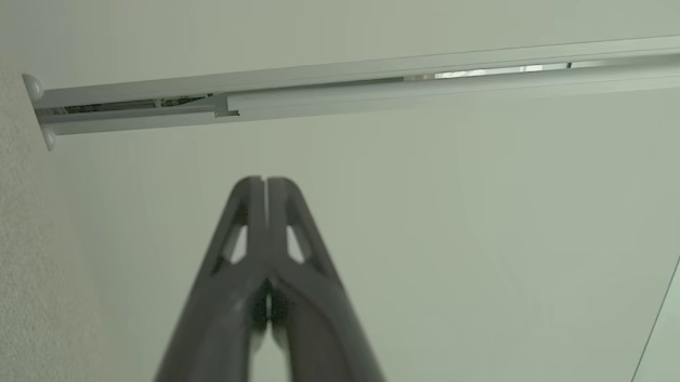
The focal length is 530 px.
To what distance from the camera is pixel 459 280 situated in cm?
98.7

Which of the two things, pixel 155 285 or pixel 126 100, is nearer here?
pixel 126 100

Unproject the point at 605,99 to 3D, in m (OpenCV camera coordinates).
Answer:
(0.396, -0.139, 0.819)

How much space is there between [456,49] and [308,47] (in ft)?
0.68

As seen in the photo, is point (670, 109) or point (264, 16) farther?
point (670, 109)

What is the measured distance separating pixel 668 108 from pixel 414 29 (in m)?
0.43

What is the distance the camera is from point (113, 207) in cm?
78.4

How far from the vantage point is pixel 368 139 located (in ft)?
2.62

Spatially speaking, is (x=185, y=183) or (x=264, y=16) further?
(x=185, y=183)

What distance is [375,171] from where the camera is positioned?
0.83 m

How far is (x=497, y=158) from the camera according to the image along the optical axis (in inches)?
33.56

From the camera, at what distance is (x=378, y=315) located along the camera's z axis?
100.2 cm

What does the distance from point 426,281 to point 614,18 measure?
0.51 meters

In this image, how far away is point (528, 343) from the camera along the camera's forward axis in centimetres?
111.1

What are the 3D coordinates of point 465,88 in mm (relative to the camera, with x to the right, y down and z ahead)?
(182, -150, 775)

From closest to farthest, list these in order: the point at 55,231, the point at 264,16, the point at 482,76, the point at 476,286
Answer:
the point at 55,231 → the point at 264,16 → the point at 482,76 → the point at 476,286

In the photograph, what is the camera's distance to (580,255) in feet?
3.27

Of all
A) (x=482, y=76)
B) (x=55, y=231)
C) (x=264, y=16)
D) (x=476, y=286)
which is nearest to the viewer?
(x=55, y=231)

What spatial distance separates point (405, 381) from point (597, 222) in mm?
475

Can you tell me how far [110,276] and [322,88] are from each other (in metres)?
0.47

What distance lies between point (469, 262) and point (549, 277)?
16.4 cm

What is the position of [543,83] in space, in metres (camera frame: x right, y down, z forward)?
(0.292, -0.156, 0.781)

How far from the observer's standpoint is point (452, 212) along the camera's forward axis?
90.0cm
